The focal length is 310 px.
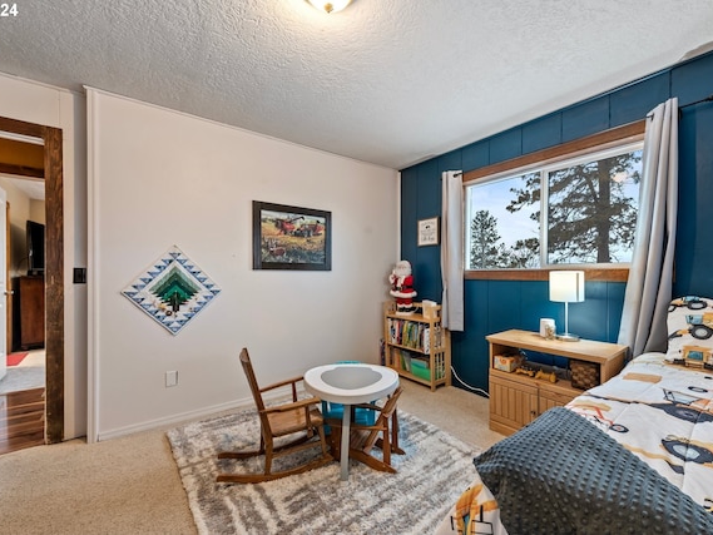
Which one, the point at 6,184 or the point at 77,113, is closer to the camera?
the point at 77,113

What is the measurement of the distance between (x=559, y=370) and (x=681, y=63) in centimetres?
218

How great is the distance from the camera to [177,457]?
198 cm

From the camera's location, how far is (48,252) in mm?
2173

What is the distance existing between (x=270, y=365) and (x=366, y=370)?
1.24m

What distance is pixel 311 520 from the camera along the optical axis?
1.47m

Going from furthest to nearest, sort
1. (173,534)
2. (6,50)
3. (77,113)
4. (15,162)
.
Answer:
1. (15,162)
2. (77,113)
3. (6,50)
4. (173,534)

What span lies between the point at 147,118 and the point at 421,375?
3322mm

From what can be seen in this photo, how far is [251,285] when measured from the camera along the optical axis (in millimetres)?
2885

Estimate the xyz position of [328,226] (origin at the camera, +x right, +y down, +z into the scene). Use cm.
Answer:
(-29, -44, 334)

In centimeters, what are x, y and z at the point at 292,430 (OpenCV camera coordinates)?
(-36, 92, 177)

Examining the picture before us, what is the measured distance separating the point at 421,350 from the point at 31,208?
6742 mm

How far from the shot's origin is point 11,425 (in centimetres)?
241

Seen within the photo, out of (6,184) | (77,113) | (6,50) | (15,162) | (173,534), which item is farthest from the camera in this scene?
(6,184)

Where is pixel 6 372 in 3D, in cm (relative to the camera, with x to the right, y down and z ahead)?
(-390, 118, 354)

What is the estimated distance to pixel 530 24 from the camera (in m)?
1.60

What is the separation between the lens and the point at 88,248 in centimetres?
222

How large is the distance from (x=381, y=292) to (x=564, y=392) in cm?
213

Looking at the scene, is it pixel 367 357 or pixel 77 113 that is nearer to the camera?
pixel 77 113

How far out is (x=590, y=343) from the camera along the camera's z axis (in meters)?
2.13

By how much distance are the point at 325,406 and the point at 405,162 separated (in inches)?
111

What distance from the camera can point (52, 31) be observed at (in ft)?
5.54

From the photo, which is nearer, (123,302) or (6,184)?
(123,302)
